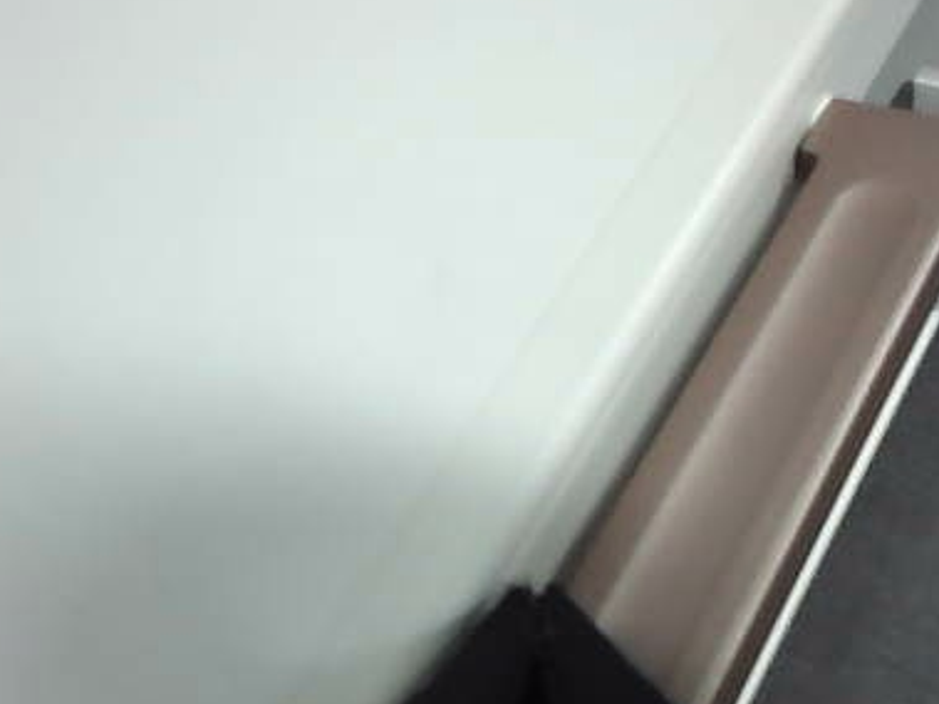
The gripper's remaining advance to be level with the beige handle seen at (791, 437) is 3.0 cm.
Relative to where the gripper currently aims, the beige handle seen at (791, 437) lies 3.2 cm to the right and 1.5 cm up.
